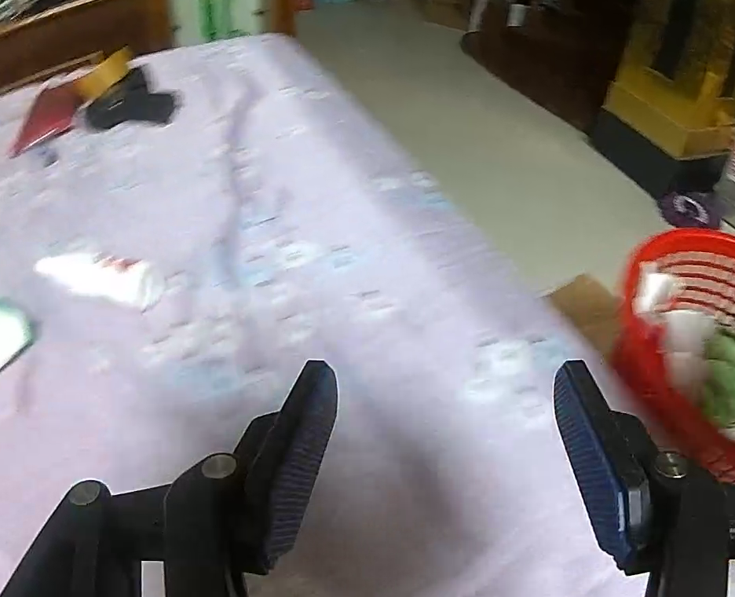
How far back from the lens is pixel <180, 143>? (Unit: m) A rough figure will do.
That's 0.42 m.
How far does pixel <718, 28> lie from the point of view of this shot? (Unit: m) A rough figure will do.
About 1.16 m.
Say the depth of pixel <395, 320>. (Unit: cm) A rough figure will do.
It's 28 cm away.
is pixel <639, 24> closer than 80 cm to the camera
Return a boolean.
False
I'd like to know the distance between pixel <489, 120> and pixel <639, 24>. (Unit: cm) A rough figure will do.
Looks like 84 cm.
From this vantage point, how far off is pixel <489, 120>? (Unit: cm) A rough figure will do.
Its depth is about 209 cm.
